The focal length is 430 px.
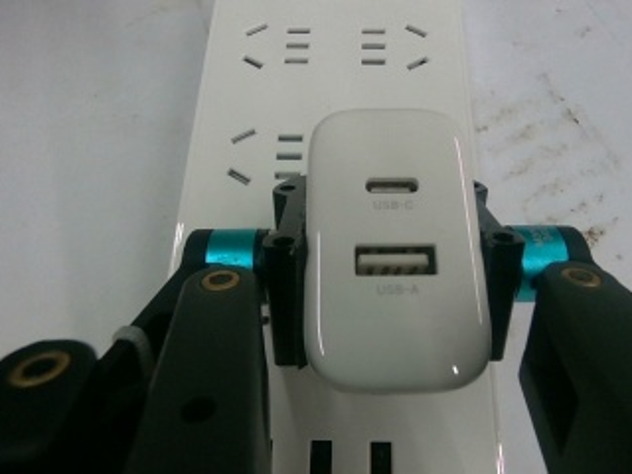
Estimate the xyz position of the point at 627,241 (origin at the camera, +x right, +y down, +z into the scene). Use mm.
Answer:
(108, 2, 142)

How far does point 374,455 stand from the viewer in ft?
0.326

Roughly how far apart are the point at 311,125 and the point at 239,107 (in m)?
0.024

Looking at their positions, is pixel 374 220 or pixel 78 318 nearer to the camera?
pixel 374 220

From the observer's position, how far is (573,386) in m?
0.059

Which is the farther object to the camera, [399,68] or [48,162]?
[48,162]

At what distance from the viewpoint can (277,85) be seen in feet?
0.452

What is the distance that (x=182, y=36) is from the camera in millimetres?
187

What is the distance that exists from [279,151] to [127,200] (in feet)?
0.220

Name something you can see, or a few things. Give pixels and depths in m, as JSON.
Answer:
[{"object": "power strip", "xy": [338, 79], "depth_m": 0.137}, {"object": "white USB charger", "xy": [395, 245], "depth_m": 0.077}]

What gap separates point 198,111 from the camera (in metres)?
0.137

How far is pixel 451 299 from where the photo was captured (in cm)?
7.2

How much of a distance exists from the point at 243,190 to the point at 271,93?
0.113 feet

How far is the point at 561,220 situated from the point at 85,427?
150 millimetres

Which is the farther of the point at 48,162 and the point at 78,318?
the point at 48,162

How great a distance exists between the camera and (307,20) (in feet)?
0.480

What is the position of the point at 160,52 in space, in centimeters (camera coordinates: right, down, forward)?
(-6.5, -7.8, 18.4)

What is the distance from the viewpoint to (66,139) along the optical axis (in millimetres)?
172
